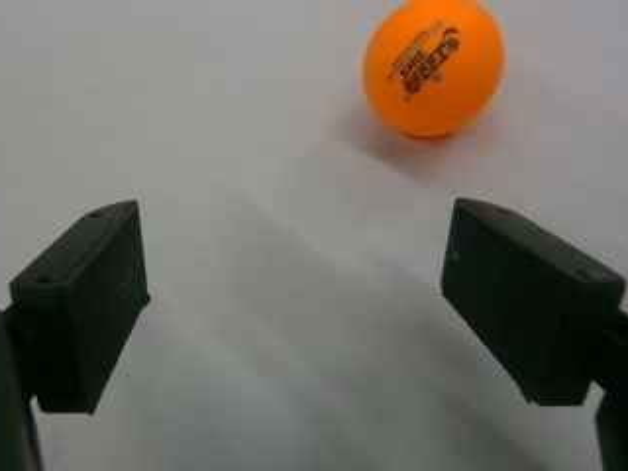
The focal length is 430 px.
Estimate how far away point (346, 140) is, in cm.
14.8
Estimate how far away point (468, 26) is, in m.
0.110
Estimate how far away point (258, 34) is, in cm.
18.0
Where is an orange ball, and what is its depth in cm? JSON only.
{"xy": [434, 61], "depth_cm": 11.1}
